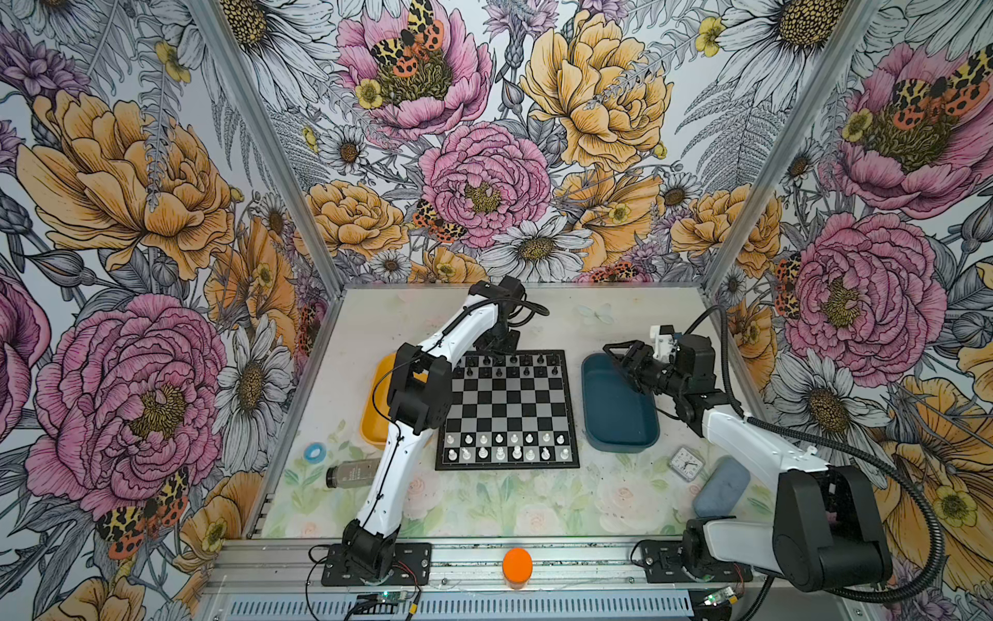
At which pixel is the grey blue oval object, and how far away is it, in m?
(721, 491), 0.812 m
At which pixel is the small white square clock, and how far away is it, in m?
(685, 462), 0.863 m
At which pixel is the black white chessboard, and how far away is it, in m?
(505, 409), 0.947 m
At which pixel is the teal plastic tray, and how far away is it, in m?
(620, 416), 0.930 m
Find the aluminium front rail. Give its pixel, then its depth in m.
(265, 565), 0.769 m
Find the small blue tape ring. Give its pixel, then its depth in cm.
(315, 453), 89.0 cm
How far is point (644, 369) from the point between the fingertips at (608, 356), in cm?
10.5
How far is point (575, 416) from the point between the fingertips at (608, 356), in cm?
18.0
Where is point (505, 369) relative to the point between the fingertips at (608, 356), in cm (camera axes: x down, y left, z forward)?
4.6, 22.9, 14.6
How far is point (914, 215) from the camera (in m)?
0.65
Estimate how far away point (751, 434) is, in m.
0.54
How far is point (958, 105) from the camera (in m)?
0.59
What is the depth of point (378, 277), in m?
1.26
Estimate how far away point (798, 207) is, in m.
0.91
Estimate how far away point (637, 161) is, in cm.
97.1
